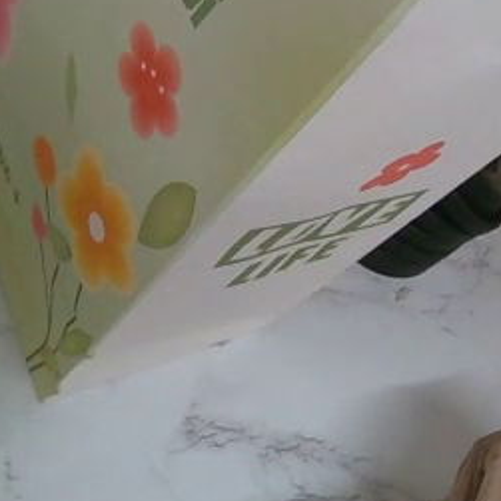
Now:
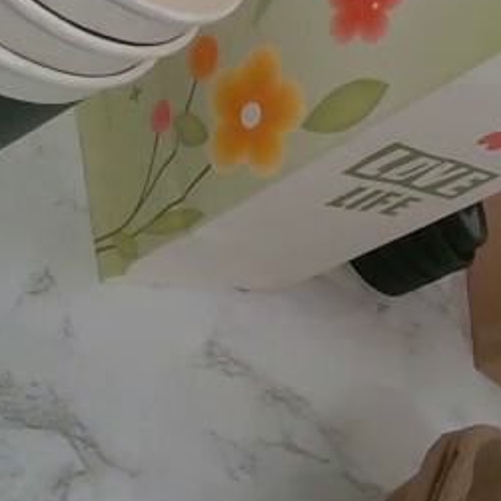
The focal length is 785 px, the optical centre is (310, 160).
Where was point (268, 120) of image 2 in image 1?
[111, 233]
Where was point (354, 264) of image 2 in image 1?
[360, 263]
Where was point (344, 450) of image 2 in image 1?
[376, 476]
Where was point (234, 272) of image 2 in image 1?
[190, 342]
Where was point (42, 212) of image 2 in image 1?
out of view
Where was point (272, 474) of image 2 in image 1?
out of view
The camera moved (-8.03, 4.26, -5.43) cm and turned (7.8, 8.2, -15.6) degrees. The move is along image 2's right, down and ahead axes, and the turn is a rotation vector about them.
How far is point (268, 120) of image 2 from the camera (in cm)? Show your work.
In image 1: (111, 233)
Lens distortion: small
Corrected for the turn = (111, 233) rotated by (-7.8, -8.2, 15.6) degrees = (-46, 271)
Shift in x = -46 - 268 = -314 px
Pixels from centre = -46 - 310 = -356 px
Depth = (focal length × move right - pixels from centre × move ahead) / shift = (785 × (-8.03) - (-356) × (-5.43)) / (-314) = (-6303.55 - 1933.08) / (-314) = -8236.63 / (-314) = 26.2 cm
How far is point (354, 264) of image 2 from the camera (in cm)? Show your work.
In image 1: (360, 263)
Lens distortion: small
Corrected for the turn = (360, 263) rotated by (-7.8, -8.2, 15.6) degrees = (203, 368)
Shift in x = 203 - 354 = -151 px
Pixels from centre = 203 - 310 = -107 px
Depth = (focal length × move right - pixels from centre × move ahead) / shift = (785 × (-8.03) - (-107) × (-5.43)) / (-151) = (-6303.55 - 581.01) / (-151) = -6884.56 / (-151) = 45.6 cm
